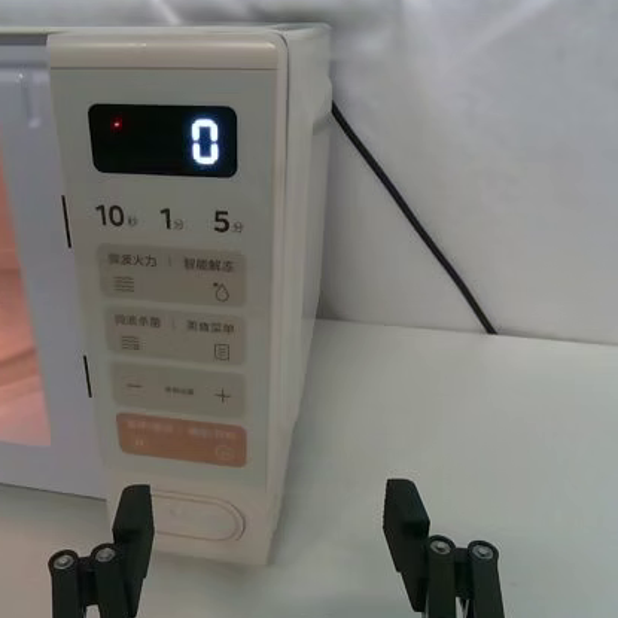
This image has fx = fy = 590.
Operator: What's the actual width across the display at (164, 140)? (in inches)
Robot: 0.9 inches
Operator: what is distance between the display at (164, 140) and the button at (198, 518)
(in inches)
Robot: 7.0 inches
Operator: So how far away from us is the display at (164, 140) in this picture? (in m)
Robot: 0.201 meters
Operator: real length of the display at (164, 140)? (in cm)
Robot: 5.2 centimeters
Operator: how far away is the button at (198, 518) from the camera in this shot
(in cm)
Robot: 28.0 centimeters
